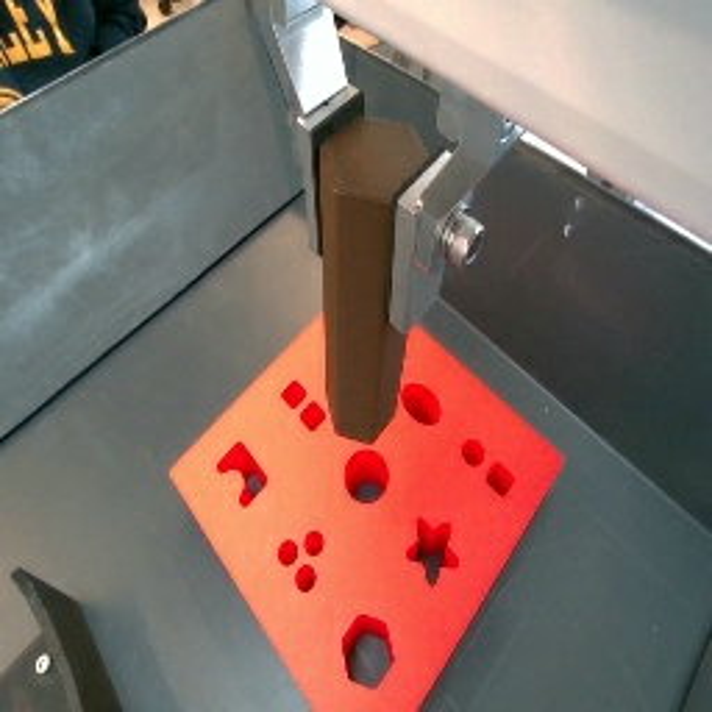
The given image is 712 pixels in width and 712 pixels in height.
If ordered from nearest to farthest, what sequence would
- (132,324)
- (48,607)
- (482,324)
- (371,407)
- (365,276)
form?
(365,276), (371,407), (48,607), (482,324), (132,324)

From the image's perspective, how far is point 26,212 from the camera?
1.477 feet

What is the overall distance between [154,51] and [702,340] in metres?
0.575

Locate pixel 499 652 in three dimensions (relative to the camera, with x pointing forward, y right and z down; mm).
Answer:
(330, 116, 171)

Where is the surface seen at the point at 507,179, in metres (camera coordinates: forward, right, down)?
(0.356, 0.132, -0.109)

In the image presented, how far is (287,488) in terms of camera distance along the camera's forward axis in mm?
348

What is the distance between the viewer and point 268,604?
0.309 m

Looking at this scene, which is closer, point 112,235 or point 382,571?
point 382,571

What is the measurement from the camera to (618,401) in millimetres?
372

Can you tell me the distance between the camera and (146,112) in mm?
500

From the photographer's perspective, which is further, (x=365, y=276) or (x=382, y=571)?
(x=382, y=571)

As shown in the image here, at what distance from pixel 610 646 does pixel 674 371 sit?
0.538 feet

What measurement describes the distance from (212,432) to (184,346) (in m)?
0.139

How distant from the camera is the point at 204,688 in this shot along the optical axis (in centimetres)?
33.2

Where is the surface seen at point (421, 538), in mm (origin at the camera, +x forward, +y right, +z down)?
(342, 58, 108)

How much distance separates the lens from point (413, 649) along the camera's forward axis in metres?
0.291

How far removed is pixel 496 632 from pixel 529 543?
6.4cm

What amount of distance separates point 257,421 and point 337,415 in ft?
0.671

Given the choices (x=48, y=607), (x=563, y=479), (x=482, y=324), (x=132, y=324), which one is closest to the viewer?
(x=48, y=607)

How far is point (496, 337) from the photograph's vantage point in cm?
45.0

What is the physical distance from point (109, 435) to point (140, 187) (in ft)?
0.706

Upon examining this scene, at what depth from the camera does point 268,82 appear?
564 mm
